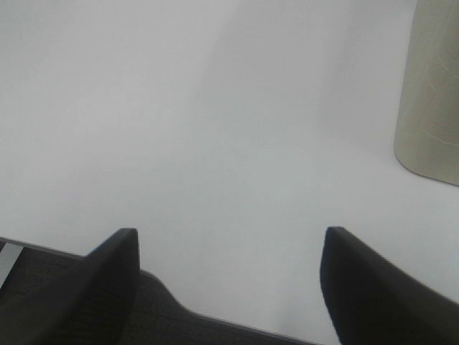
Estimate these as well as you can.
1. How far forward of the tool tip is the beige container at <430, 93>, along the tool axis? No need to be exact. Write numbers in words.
nineteen centimetres
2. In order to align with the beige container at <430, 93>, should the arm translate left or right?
right
